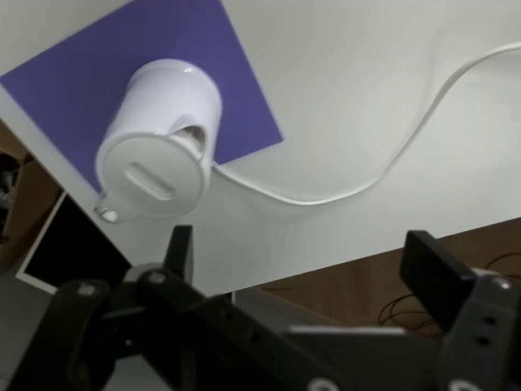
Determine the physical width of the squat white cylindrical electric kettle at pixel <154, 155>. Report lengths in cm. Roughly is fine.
11 cm
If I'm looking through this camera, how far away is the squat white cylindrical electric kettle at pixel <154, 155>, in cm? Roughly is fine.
It's 41 cm away.
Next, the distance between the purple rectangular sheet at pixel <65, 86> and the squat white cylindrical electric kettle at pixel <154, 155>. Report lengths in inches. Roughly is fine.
Close to 10 in.
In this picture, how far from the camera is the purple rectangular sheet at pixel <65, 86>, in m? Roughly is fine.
0.56 m from the camera.
